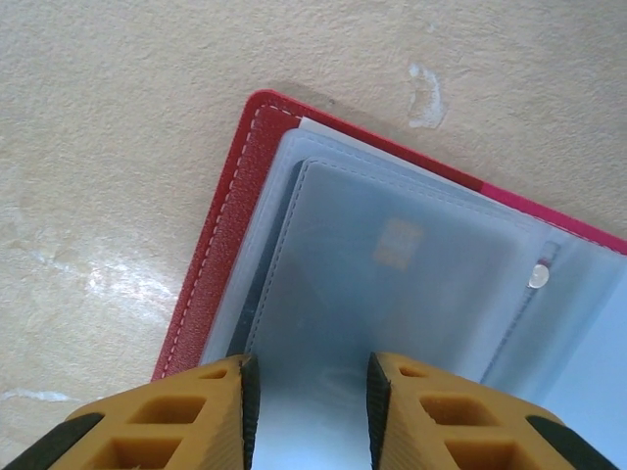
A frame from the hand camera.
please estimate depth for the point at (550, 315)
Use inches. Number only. 4.0
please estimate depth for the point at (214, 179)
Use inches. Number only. 3.8
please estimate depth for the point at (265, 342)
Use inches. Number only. 4.0
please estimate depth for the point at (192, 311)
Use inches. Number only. 4.0
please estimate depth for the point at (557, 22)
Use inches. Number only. 3.5
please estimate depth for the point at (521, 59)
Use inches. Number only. 3.5
